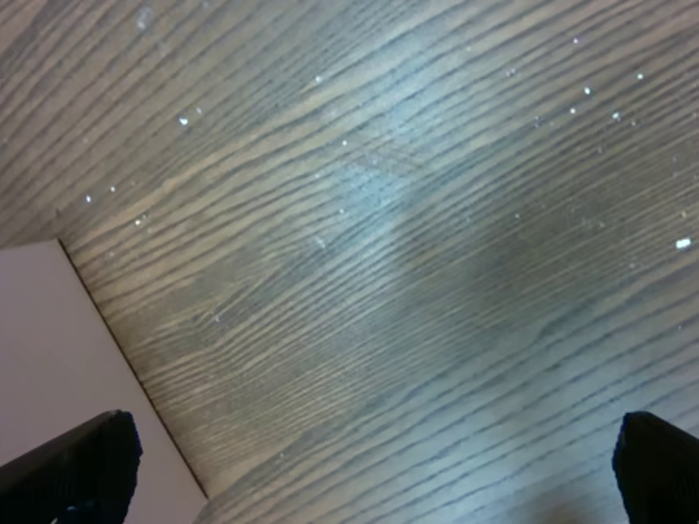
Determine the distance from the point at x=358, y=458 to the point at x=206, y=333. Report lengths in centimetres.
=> 11.4 centimetres
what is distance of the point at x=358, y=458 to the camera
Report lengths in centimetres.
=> 29.2 centimetres
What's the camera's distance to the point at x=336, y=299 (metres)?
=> 0.275 metres
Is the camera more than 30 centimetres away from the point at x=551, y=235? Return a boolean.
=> false
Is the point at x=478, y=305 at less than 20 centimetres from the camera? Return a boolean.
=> false
